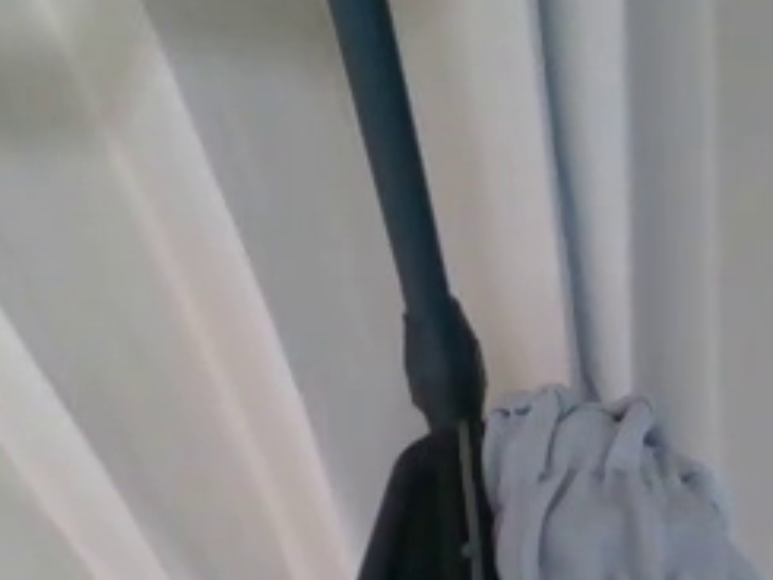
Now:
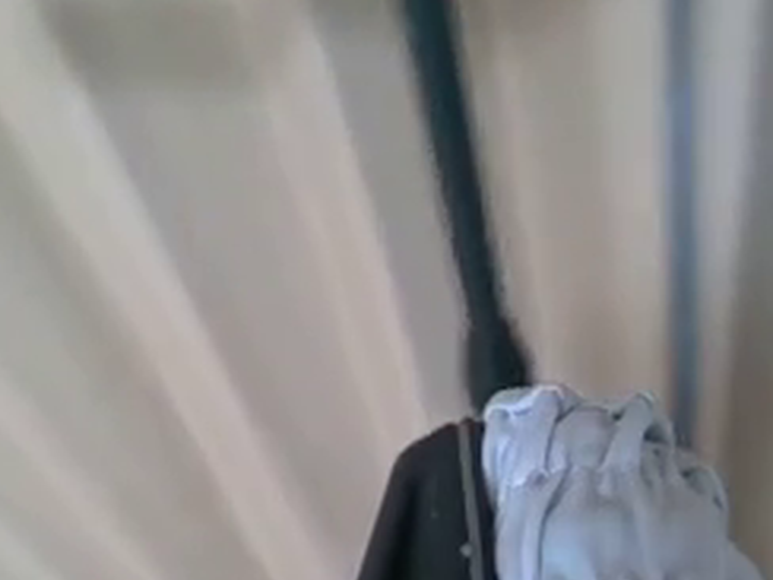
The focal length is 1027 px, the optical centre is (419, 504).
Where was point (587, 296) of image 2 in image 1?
[479, 318]
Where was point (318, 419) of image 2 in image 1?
[207, 501]
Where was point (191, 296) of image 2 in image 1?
[54, 381]
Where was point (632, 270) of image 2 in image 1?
[522, 283]
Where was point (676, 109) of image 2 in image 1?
[551, 100]
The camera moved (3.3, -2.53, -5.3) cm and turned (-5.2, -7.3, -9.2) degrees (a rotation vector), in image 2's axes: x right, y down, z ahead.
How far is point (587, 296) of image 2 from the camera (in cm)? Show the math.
Same point in image 1: (479, 318)
Lens distortion: small
Corrected for the turn = (479, 318) rotated by (5.2, 7.3, 9.2) degrees = (652, 239)
Shift in x = 652 - 587 = 65 px
Pixels from centre = 652 - 419 = 233 px
Depth = (focal length × move right - pixels from centre × move ahead) / shift = (1027 × 3.3 - 233 × (-5.3)) / 65 = (3389.1 - (-1234.9)) / 65 = 4624 / 65 = 71.1 cm
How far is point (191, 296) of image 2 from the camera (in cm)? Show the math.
Same point in image 1: (54, 381)
Lens distortion: small
Corrected for the turn = (54, 381) rotated by (5.2, 7.3, 9.2) degrees = (221, 246)
Shift in y = 246 - 296 = -50 px
Pixels from centre = 246 - 504 = -258 px
Depth = (focal length × move down - pixels from centre × move ahead) / shift = (1027 × (-2.53) - (-258) × (-5.3)) / (-50) = (-2598.31 - 1367.4) / (-50) = -3965.71 / (-50) = 79.3 cm
